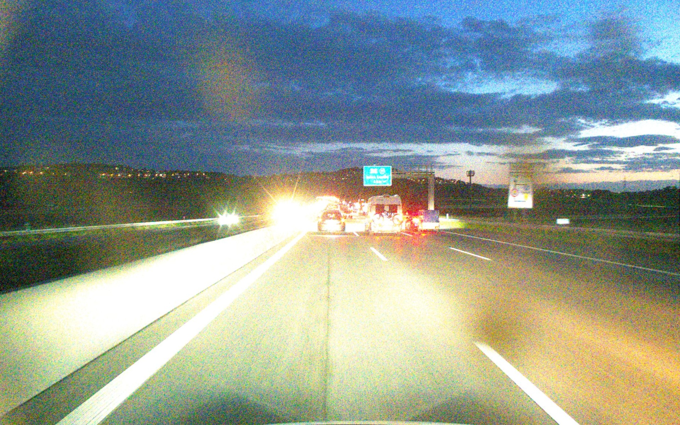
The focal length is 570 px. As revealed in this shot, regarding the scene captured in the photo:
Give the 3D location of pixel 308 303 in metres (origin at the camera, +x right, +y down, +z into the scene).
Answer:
(-0.62, 1.50, 9.50)

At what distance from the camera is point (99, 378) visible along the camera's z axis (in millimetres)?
5267

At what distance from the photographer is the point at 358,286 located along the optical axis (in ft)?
39.1

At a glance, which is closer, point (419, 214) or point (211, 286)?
point (211, 286)

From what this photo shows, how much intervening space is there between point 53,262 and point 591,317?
7733 mm

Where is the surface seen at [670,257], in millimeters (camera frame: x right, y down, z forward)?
(11688, 1663, 20556)

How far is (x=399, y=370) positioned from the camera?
5.66m

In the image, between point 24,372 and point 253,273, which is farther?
point 253,273

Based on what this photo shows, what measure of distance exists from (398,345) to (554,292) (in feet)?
18.7

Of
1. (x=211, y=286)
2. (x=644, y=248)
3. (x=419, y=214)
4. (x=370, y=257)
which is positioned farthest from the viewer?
(x=419, y=214)

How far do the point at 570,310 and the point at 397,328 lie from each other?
3.29 m

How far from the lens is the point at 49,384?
4807 millimetres

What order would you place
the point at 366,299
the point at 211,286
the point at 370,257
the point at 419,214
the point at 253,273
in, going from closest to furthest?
the point at 366,299
the point at 211,286
the point at 253,273
the point at 370,257
the point at 419,214

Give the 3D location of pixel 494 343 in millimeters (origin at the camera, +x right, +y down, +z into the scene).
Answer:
(1762, 1510, 6766)

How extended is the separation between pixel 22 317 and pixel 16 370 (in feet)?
1.37

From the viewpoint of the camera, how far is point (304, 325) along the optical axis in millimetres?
7703

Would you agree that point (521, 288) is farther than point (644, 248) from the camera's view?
No

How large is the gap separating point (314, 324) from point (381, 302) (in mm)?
2209

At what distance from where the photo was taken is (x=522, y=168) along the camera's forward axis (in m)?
44.9

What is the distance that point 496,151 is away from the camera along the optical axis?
4528cm

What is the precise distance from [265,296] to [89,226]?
48.6m

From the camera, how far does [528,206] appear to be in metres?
45.1

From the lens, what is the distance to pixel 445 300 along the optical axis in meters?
10.1
